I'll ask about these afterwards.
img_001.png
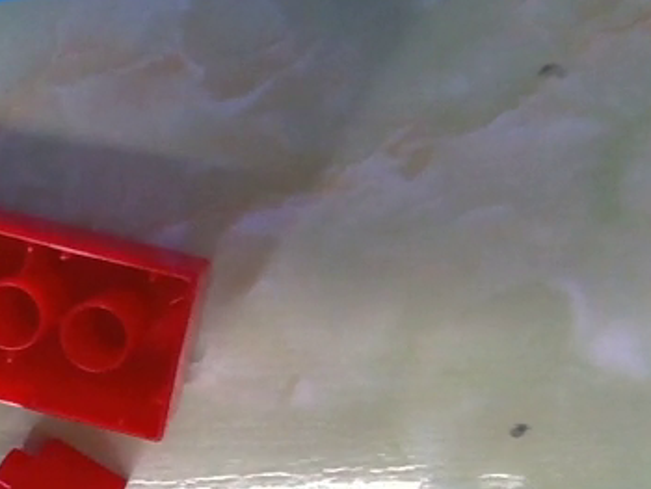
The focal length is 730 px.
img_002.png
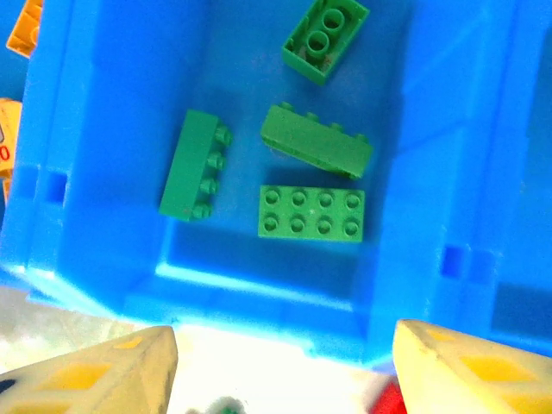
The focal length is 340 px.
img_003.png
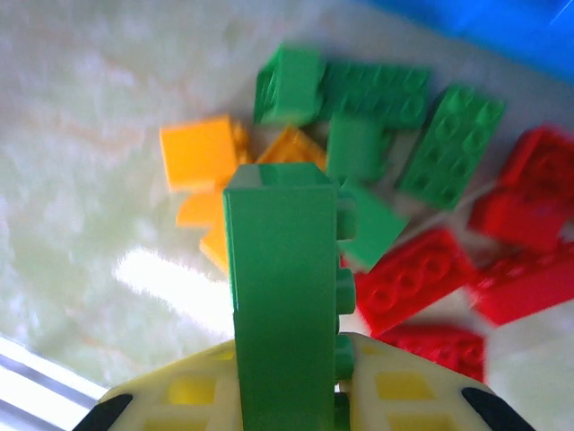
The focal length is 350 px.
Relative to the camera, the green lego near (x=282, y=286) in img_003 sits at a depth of 2.5 inches.
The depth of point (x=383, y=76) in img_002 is 8.6 inches.
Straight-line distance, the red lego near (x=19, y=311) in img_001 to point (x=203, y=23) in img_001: 2.6 inches.
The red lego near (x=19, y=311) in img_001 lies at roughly 5.0 inches from the camera.
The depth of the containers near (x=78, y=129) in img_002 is 4.7 inches.
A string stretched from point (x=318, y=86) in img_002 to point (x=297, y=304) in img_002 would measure 5.5 inches.
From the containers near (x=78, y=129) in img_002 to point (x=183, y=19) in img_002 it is 4.1 inches.
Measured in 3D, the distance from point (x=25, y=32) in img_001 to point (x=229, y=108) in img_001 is 1.7 inches.
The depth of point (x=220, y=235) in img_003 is 7.3 inches.
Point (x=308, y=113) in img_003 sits 6.6 inches from the camera.
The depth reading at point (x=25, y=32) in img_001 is 5.5 inches.
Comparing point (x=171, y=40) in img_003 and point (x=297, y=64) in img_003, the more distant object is point (x=171, y=40) in img_003.
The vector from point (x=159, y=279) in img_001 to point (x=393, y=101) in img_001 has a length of 2.2 inches.
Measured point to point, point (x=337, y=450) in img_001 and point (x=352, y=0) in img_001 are 3.6 inches apart.
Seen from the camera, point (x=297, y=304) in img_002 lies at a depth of 8.1 inches.
